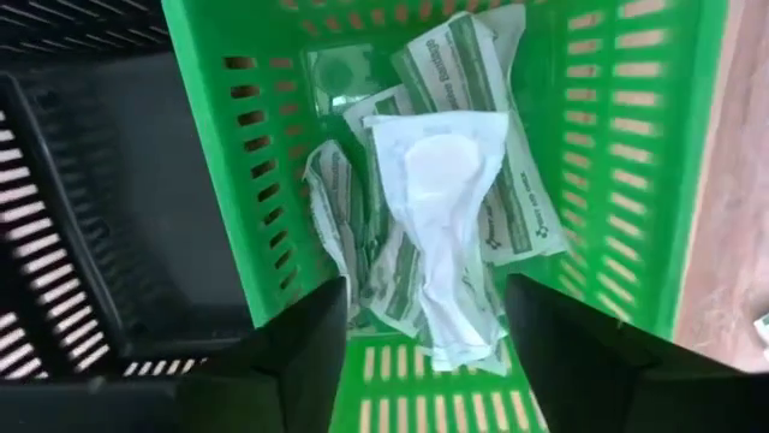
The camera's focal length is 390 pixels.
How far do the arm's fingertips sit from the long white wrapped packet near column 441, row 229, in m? It's 0.018 m.
